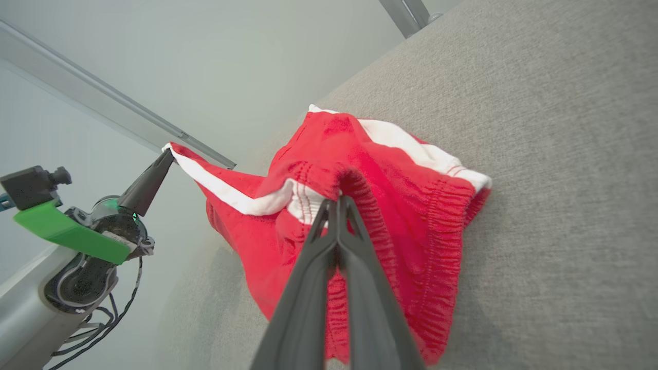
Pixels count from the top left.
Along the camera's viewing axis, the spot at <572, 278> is 101 millimetres out.
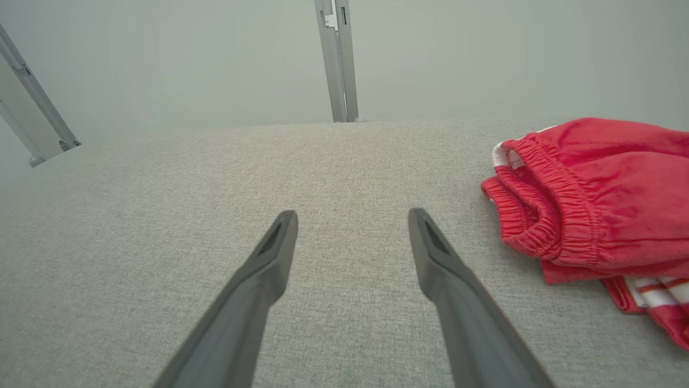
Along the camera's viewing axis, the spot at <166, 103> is 841 millimetres out.
